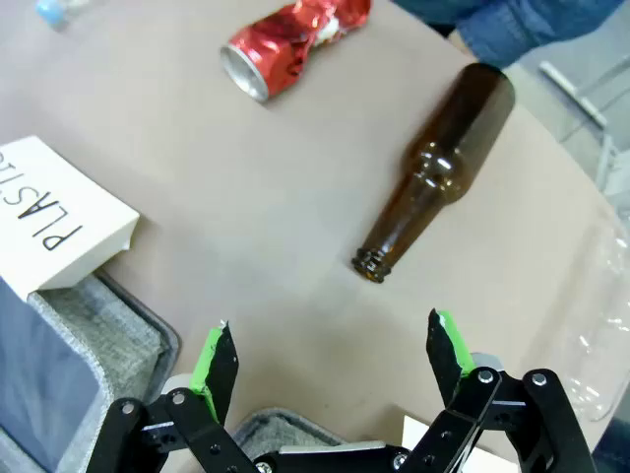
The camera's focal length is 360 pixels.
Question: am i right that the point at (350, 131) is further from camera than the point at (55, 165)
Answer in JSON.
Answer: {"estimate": true}

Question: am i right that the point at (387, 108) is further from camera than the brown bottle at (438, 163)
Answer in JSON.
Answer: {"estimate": true}

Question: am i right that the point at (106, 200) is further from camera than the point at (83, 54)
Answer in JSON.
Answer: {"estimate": false}

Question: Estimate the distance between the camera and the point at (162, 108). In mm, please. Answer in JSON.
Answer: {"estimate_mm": 252}

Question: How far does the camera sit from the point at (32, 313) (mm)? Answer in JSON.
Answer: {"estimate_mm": 215}

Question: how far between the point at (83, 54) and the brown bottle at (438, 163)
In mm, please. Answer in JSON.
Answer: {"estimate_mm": 318}

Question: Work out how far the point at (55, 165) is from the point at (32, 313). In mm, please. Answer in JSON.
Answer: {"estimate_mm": 117}

